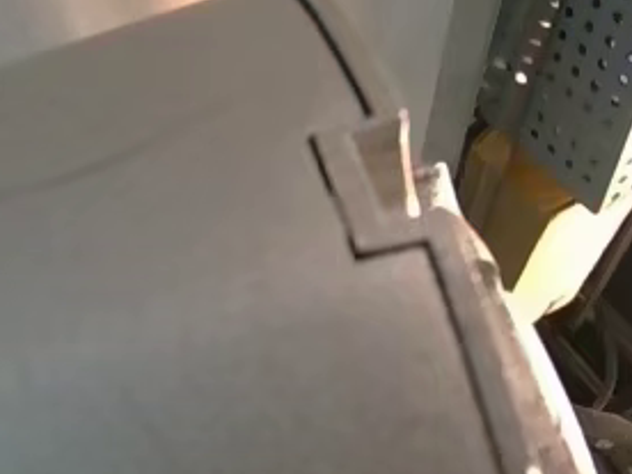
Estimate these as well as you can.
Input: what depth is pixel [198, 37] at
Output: 79 mm
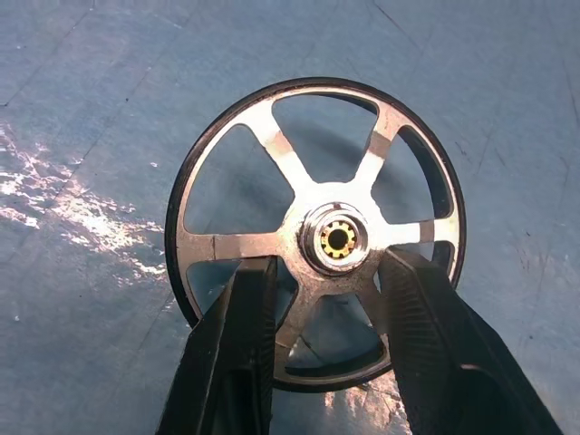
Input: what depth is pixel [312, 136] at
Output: 139 mm
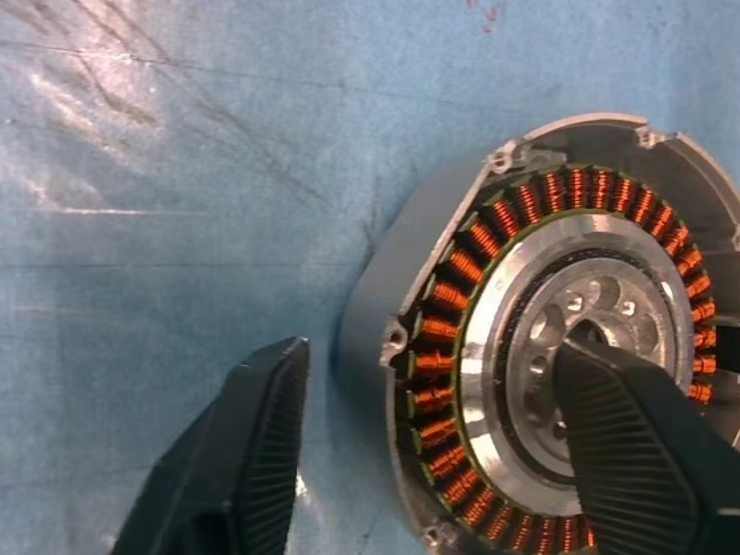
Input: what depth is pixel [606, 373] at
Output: 84 mm
